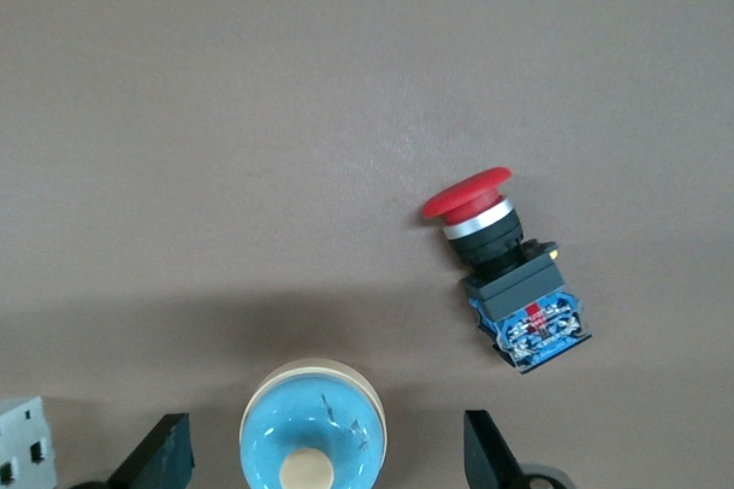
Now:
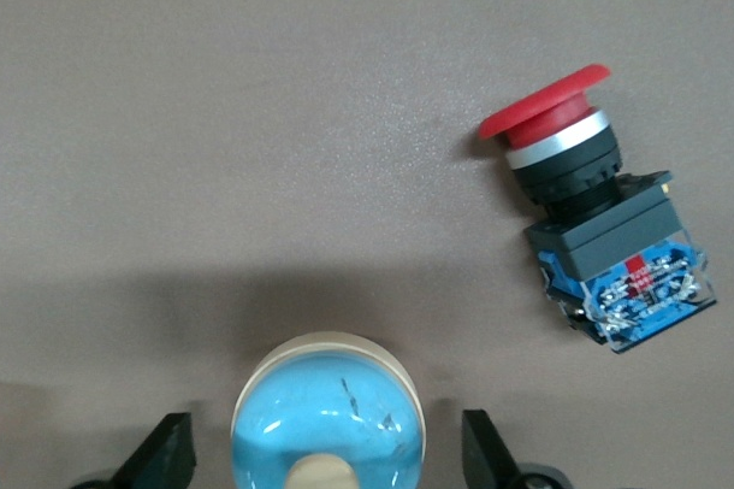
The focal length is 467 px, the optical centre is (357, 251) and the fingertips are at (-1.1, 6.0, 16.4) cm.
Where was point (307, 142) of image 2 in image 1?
[297, 215]
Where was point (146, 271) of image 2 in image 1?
[176, 302]
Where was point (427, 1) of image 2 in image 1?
[386, 109]
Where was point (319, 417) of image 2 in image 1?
[305, 422]
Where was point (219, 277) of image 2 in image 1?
[232, 308]
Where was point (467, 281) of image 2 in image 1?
[418, 318]
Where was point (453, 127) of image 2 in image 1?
[406, 203]
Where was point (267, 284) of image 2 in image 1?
[269, 317]
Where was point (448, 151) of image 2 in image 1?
[402, 221]
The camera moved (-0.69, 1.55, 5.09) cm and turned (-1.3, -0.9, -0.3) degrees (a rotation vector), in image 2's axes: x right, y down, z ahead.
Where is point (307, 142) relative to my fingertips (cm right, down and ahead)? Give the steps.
Same point in image 1: (297, 215)
Lens distortion: small
With the camera's turn undone = (297, 215) rotated by (1.3, 0.9, 0.3) degrees = (305, 204)
Disparity in y = 204 - 142 = 62 px
Pixels from centre = 204 - 251 = -47 px
Depth = (focal length × move down - pixels from centre × move ahead) / disparity = (467 × 1.55 - (-47) × 5.09) / 62 = (723.85 - (-239.23)) / 62 = 963.08 / 62 = 15.5 cm
Right of the camera = (x - centre x) × depth / focal length = (307 - 357) × 15.5 / 467 = -1.7 cm
Down from the camera = (y - centre y) × depth / focal length = (142 - 251) × 15.5 / 467 = -3.6 cm
Offset = (right, down, depth) - fingertips = (-1.7, -3.6, 15.5) - (-1.1, 6.0, 16.4) = (-0.6, -9.6, -0.9) cm
Between the fingers? no
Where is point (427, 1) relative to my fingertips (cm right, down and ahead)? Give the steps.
Same point in image 1: (386, 109)
Lens distortion: small
With the camera's turn undone = (386, 109) rotated by (1.3, 0.9, 0.3) degrees = (394, 97)
Disparity in y = 97 - 1 = 96 px
Pixels from centre = 97 - 251 = -154 px
Depth = (focal length × move down - pixels from centre × move ahead) / disparity = (467 × 1.55 - (-154) × 5.09) / 96 = (723.85 - (-783.86)) / 96 = 1507.71 / 96 = 15.7 cm
Right of the camera = (x - centre x) × depth / focal length = (427 - 357) × 15.7 / 467 = 2.4 cm
Down from the camera = (y - centre y) × depth / focal length = (1 - 251) × 15.7 / 467 = -8.4 cm
Offset = (right, down, depth) - fingertips = (2.4, -8.4, 15.7) - (-1.1, 6.0, 16.4) = (3.5, -14.4, -0.7) cm
Between the fingers? no
